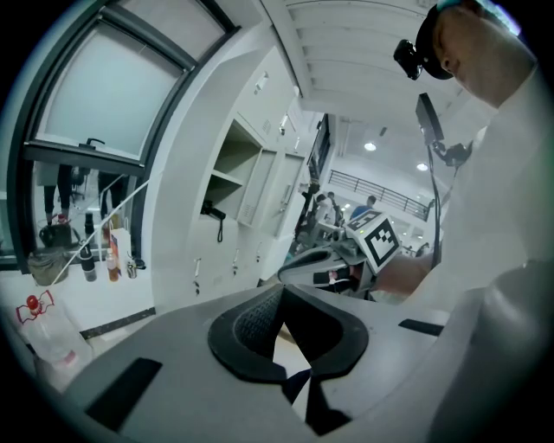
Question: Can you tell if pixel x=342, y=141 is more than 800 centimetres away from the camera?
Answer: nope

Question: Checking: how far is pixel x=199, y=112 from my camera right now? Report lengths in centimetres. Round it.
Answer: 45 centimetres, roughly.

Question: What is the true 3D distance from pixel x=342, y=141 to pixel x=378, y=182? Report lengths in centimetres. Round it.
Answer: Approximately 238 centimetres.

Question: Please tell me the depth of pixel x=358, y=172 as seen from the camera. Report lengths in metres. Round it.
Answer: Its depth is about 5.13 metres.

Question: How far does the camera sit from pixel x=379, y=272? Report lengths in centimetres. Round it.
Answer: 17 centimetres from the camera.

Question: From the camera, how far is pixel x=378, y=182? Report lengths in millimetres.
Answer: Pixel x=378, y=182 sits about 4805 millimetres away.

